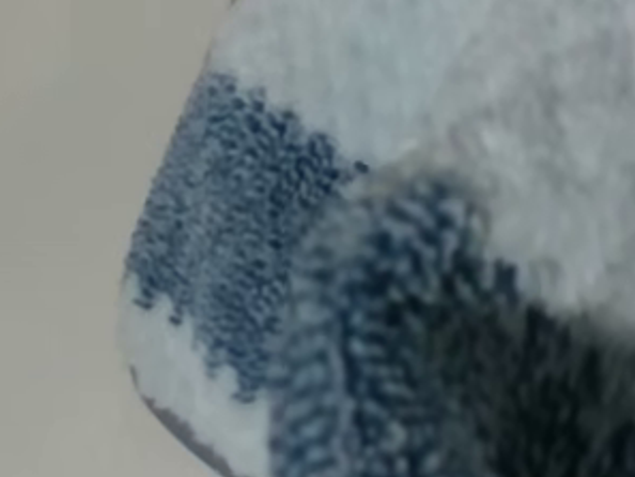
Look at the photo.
Q: camera to the spot at [88, 289] distance pls
(Unit: cm) Digits only.
A: 26.1
Q: Calculate the distance from the spot at [65, 319] to the spot at [140, 45]. (Unit: cm) Digits only.
A: 5.7
Q: Need depth of the spot at [88, 178] from the camera. (Unit: cm) Digits only.
A: 26.2
Q: Q: distance between the spot at [88, 178] and the spot at [65, 358] in cm? Digits only.
A: 3.6
Q: how far the spot at [35, 315] from the spot at [88, 289]
(Unit: cm) Digits only.
A: 1.5
Q: What depth does the camera see the spot at [35, 315] at in cm? Digits only.
A: 26.7
